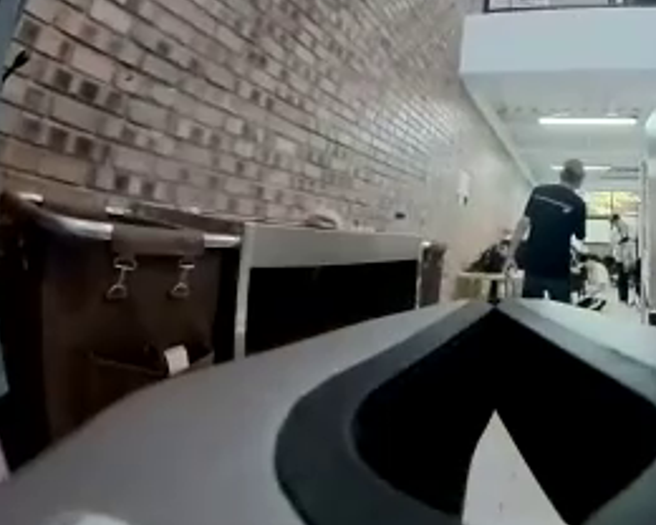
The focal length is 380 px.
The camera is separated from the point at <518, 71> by 2501 mm.
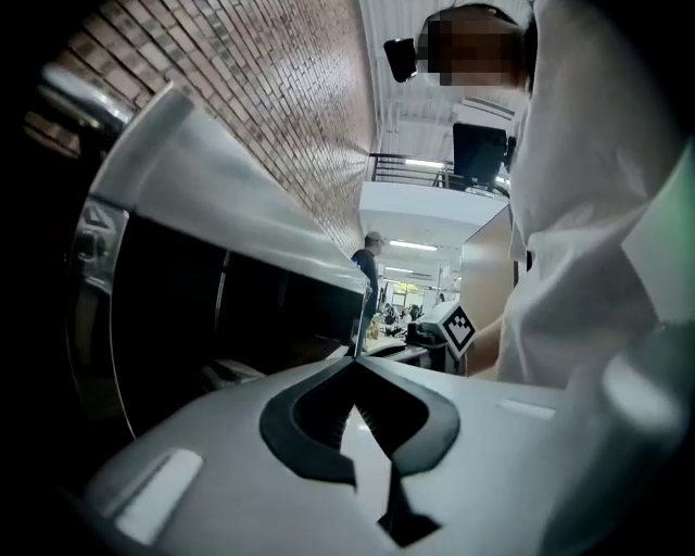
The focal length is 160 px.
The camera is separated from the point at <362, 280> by 627 mm.
